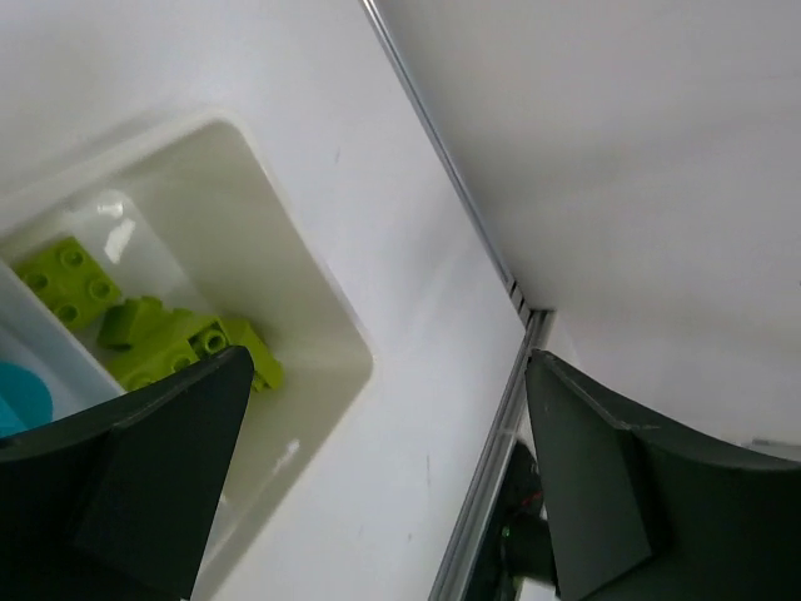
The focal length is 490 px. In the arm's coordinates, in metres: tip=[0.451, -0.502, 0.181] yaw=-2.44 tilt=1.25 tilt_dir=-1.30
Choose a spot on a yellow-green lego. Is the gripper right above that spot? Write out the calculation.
Yellow-green lego: pixel (68, 281)
Spot straight below the gripper: (148, 367)
Offset right in the picture ≈ -0.047 m
Offset up in the picture ≈ 0.032 m
Picture right, in the arm's axes = (cos(yaw), sin(yaw)) = (cos(-2.44), sin(-2.44)) = (-0.764, -0.645)
Picture up, in the arm's axes = (-sin(yaw), cos(yaw)) = (0.645, -0.764)
Move = offset right × picture right + offset up × picture up = -0.047 × (-0.764, -0.645) + 0.032 × (0.645, -0.764) = (0.057, 0.006) m
Target = tip + move = (0.451, -0.502) + (0.057, 0.006) = (0.508, -0.496) m
Length of the move = √(0.057² + 0.006²) = 0.057 m
Lined up (within 0.02 m)? 0.057 ≥ 0.02, so no
